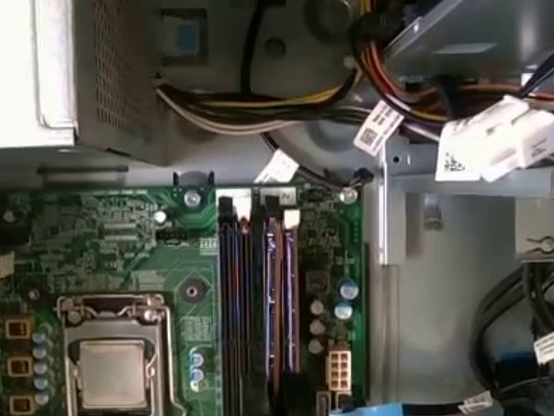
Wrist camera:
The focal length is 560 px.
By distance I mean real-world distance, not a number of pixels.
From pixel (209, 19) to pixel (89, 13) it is 145 mm.
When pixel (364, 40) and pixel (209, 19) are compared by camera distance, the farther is pixel (209, 19).
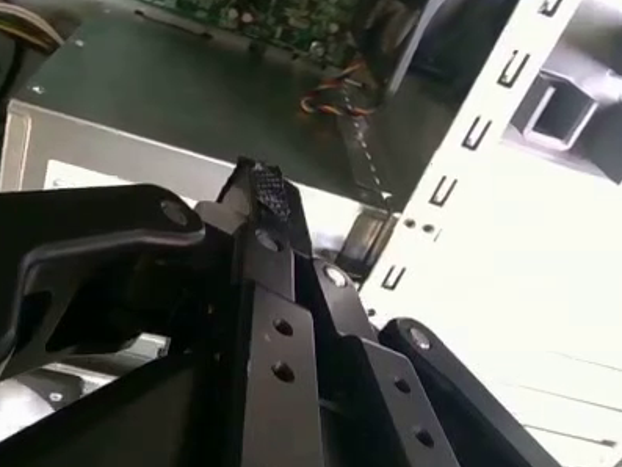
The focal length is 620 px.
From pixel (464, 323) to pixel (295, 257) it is 374 mm.
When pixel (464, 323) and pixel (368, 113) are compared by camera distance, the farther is pixel (464, 323).
